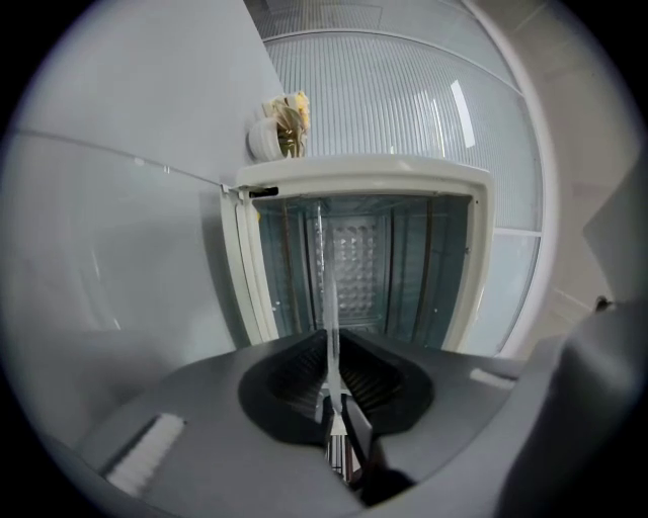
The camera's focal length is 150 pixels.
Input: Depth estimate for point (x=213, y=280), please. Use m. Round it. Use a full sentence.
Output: Point (x=213, y=280) appears at a camera distance of 0.11 m.
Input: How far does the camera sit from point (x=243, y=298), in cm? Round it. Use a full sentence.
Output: Looking through the camera, point (x=243, y=298) is about 11 cm away.
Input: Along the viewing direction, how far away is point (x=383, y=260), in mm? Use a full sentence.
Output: From the lens, point (x=383, y=260) is about 364 mm away.
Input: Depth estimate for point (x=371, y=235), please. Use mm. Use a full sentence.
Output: Point (x=371, y=235) lies at roughly 358 mm from the camera.
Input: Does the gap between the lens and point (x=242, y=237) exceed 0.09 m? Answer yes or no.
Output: Yes
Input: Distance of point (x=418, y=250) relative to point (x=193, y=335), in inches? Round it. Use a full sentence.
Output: The straight-line distance between point (x=193, y=335) and point (x=418, y=250) is 11 in.
